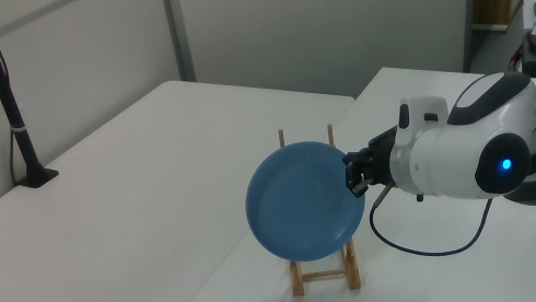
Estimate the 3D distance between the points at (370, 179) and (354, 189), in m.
0.027
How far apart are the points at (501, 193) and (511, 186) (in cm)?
1.3
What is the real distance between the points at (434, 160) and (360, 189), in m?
0.197
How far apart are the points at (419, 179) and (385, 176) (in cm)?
8.7
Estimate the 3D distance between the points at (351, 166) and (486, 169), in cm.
30.0
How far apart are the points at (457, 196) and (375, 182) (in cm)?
17.6
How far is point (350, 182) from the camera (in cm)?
96.5
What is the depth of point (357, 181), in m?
0.973
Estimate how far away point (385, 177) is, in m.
0.918
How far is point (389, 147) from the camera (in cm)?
90.0
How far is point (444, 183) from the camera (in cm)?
79.4
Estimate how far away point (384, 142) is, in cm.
91.9
